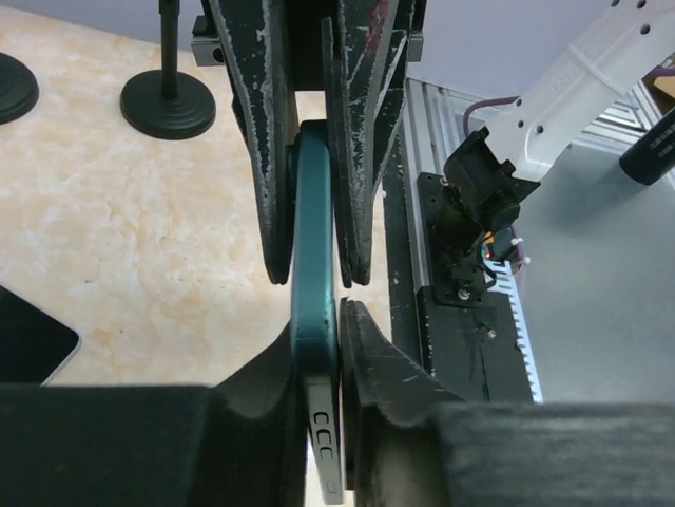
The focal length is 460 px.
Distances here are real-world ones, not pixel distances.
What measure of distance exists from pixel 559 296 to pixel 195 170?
0.475 m

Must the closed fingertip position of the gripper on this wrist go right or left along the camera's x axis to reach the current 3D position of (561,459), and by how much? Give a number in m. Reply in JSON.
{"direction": "right", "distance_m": 0.017}

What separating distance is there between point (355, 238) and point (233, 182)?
0.439 m

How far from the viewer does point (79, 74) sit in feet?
1.821

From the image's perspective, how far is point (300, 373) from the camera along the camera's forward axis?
87mm

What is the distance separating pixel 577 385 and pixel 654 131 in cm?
47.4

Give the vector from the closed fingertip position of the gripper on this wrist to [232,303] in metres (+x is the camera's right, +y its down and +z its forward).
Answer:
(-0.102, 0.030, 0.301)

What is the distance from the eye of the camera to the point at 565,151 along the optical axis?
770mm

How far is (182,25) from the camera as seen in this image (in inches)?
25.81

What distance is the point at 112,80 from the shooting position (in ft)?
1.849

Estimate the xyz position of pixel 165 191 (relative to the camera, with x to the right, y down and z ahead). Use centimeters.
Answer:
(-19.0, -6.8, 49.8)

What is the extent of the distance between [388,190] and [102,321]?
0.375 metres

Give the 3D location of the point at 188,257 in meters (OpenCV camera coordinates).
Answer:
(-0.153, 0.004, 0.463)

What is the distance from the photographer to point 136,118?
20.85 inches

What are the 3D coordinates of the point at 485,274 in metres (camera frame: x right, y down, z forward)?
(0.183, 0.025, 0.565)

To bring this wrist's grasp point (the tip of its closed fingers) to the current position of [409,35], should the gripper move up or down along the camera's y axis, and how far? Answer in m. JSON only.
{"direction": "up", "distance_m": 0.090}

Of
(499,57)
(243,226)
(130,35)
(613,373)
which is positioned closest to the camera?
(243,226)

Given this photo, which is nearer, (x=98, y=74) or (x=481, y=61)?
(x=98, y=74)

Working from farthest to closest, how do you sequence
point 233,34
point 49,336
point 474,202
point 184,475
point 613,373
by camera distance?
point 613,373
point 474,202
point 49,336
point 233,34
point 184,475

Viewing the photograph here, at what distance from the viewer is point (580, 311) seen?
0.579 meters

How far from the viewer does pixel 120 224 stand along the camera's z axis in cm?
46.1

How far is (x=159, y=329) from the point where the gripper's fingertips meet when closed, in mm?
315

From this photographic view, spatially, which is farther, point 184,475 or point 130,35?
point 130,35

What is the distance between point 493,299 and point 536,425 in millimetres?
540

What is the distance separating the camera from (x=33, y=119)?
49.8 centimetres

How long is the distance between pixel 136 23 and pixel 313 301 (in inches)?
26.69

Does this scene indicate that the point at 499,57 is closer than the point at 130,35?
No
